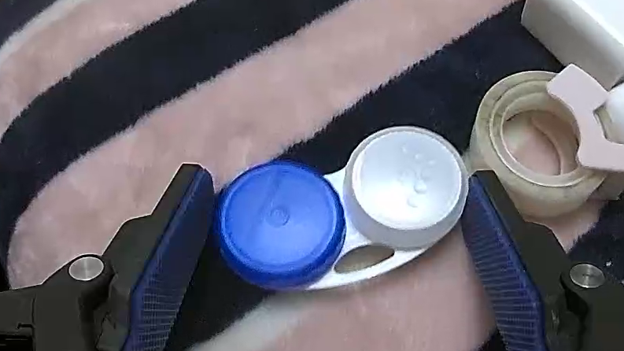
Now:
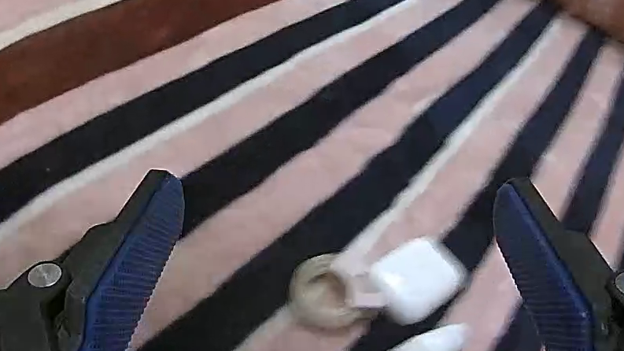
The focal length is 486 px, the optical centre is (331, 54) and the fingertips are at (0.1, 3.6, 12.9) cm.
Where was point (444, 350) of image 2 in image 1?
out of view
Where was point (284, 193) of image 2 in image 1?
out of view
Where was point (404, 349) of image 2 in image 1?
out of view
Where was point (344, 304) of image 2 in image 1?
[571, 164]
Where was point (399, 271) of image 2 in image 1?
out of view
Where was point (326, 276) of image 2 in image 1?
[533, 113]
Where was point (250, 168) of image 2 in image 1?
out of view
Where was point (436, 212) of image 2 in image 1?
out of view
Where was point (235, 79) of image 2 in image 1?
out of view
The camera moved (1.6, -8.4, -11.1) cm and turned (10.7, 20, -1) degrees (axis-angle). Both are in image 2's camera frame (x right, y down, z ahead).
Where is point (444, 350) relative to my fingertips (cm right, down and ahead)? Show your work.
In image 1: out of view, so can't triangulate
Estimated depth ≈ 21.5 cm
Right of the camera ≈ 5.9 cm
Down from the camera ≈ 15.5 cm
From the fingertips = (right, down, depth) - fingertips = (5.9, 15.5, 21.5) - (0.1, 3.6, 12.9) = (5.8, 11.9, 8.6) cm
Would closing now pinch that exact spot? no
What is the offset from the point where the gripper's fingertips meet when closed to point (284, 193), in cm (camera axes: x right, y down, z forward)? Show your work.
In image 1: out of view, so can't triangulate
Estimated depth ≈ 30.0 cm
Right of the camera ≈ -3.0 cm
Down from the camera ≈ 8.9 cm
From the fingertips = (right, down, depth) - fingertips = (-3.0, 8.9, 30.0) - (0.1, 3.6, 12.9) = (-3.1, 5.3, 17.1) cm
Would closing now pinch that exact spot? no
